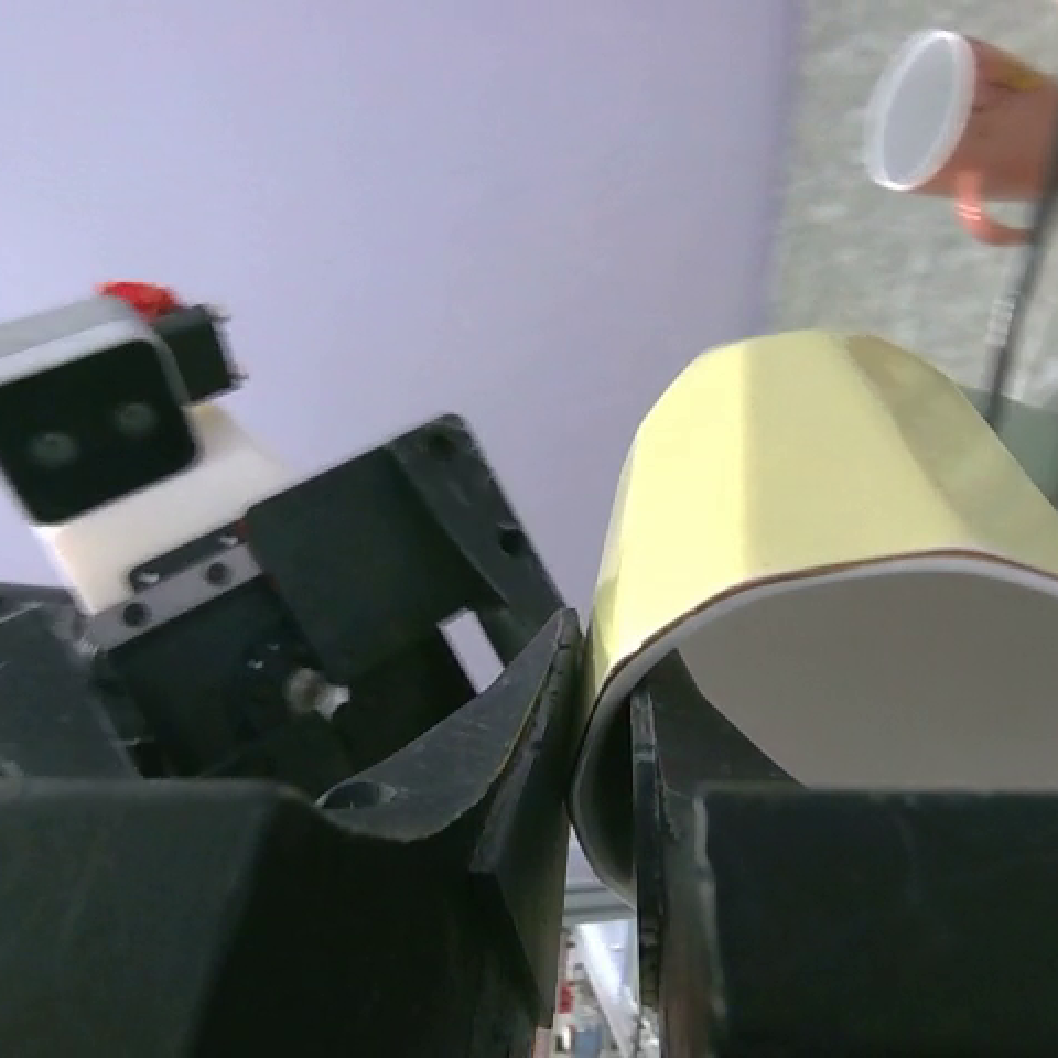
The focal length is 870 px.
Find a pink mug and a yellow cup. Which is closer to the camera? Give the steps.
Pink mug: pixel (959, 120), depth ≈ 44.1 cm
Yellow cup: pixel (979, 673), depth ≈ 15.0 cm
Compare the depths: 15.0 < 44.1
Closer: yellow cup
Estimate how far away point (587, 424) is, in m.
0.839
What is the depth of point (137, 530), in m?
0.213
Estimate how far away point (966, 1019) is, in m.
0.029
